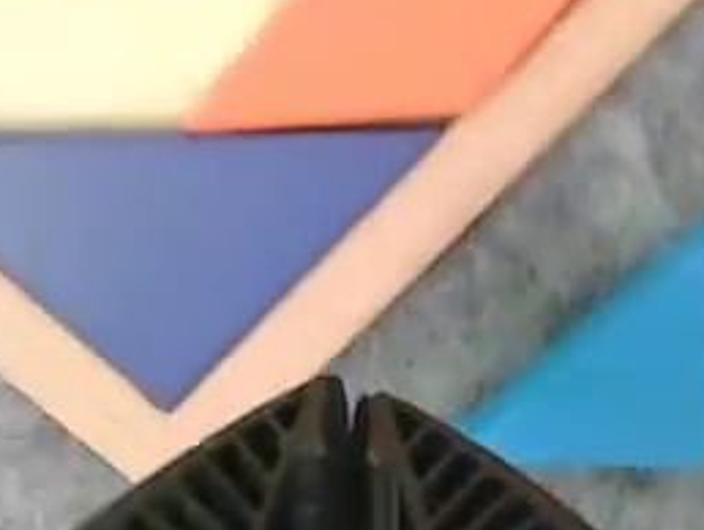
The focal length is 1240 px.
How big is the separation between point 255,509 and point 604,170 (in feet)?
0.239

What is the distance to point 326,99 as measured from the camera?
0.492 feet

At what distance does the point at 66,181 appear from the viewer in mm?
152

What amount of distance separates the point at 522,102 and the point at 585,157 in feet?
0.049

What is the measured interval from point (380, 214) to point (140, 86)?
34 millimetres

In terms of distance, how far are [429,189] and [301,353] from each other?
2.7cm

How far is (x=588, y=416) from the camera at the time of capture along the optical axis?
163 mm

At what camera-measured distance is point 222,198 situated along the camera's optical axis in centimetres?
15.4

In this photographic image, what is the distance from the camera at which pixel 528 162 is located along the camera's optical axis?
16.1 centimetres

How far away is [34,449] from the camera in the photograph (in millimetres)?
170

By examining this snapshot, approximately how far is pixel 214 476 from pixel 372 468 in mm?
16

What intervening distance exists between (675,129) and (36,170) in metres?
0.081

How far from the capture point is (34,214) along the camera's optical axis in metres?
0.153

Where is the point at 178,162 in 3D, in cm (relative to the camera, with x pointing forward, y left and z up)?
(15.3, 2.1, 1.3)

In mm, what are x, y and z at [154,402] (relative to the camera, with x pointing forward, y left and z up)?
(160, 25, -17)

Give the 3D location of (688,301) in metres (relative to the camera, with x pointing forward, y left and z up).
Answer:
(0.158, -0.043, -0.005)

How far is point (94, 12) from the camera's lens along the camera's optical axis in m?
0.153

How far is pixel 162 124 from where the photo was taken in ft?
0.513
